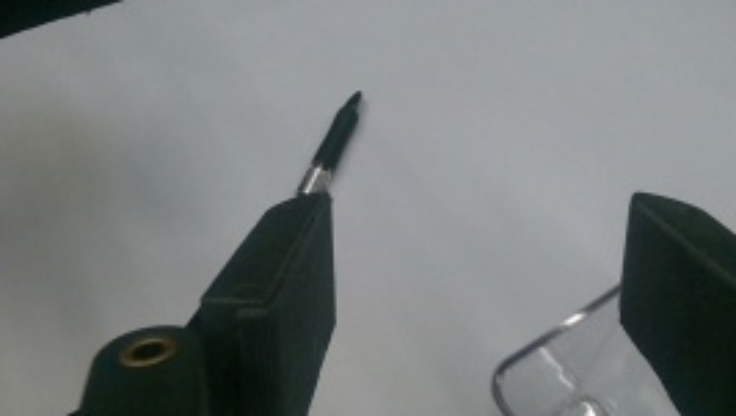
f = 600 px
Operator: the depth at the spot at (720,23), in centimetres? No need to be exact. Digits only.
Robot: 35
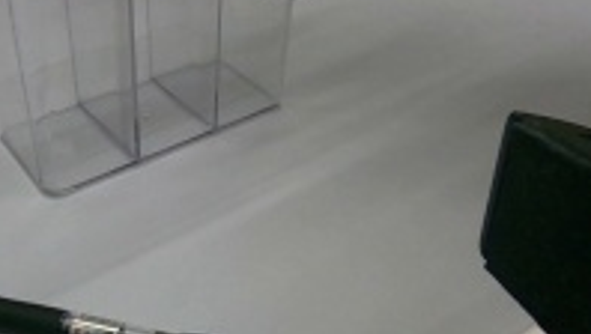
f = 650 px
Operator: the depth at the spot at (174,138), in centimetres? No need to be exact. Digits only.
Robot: 29
